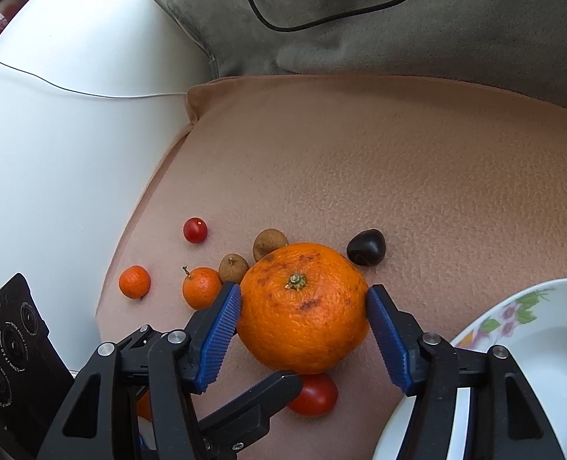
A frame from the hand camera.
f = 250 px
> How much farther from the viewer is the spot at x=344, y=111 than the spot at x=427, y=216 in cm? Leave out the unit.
6.9
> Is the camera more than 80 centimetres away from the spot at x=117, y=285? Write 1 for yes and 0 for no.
0
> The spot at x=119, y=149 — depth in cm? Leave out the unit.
29.7
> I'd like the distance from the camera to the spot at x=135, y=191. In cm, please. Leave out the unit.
34.2
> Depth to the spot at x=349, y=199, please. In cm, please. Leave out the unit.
18.1
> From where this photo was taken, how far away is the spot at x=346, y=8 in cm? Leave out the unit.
14.2
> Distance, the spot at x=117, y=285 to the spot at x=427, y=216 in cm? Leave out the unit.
39.0
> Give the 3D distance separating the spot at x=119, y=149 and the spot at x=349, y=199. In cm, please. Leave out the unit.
32.2
